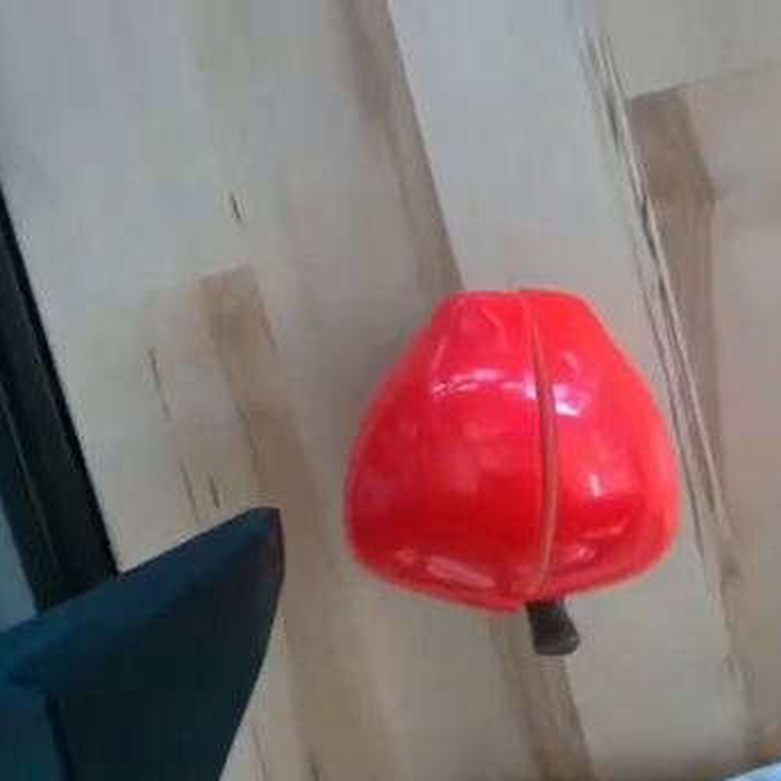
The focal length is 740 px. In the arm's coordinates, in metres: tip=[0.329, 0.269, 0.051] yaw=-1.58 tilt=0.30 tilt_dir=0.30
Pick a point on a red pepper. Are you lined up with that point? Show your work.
Red pepper: pixel (511, 480)
Going straight down, the gripper lands at: (545, 519)
Gap right in the image ≈ -0.005 m
Gap up in the image ≈ 0.007 m
Image right, in the arm's axes = (cos(yaw), sin(yaw)) = (cos(-1.58), sin(-1.58)) = (-0.009, -1.000)
Image up, in the arm's axes = (-sin(yaw), cos(yaw)) = (1.000, -0.009)
Move = gap right · image right + gap up · image up = -0.005 · (-0.009, -1.000) + 0.007 · (1.000, -0.009) = (0.007, 0.005) m
Goal = tip + move = (0.329, 0.269) + (0.007, 0.005) = (0.336, 0.274) m
Length of the move = √(0.007² + 0.005²) = 0.009 m
Lined up (within 0.02 m)? 0.009 < 0.02, so yes
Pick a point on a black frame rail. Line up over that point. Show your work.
Black frame rail: pixel (3, 409)
Going straight down, the gripper lands at: (545, 519)
Gap right in the image ≈ -0.125 m
Gap up in the image ≈ 0.014 m
Image right, in the arm's axes = (cos(yaw), sin(yaw)) = (cos(-1.58), sin(-1.58)) = (-0.009, -1.000)
Image up, in the arm's axes = (-sin(yaw), cos(yaw)) = (1.000, -0.009)
Move = gap right · image right + gap up · image up = -0.125 · (-0.009, -1.000) + 0.014 · (1.000, -0.009) = (0.015, 0.125) m
Goal = tip + move = (0.329, 0.269) + (0.015, 0.125) = (0.344, 0.394) m
Length of the move = √(0.015² + 0.125²) = 0.126 m
Lined up before moving (within 0.02 m)? 0.126 ≥ 0.02, so no
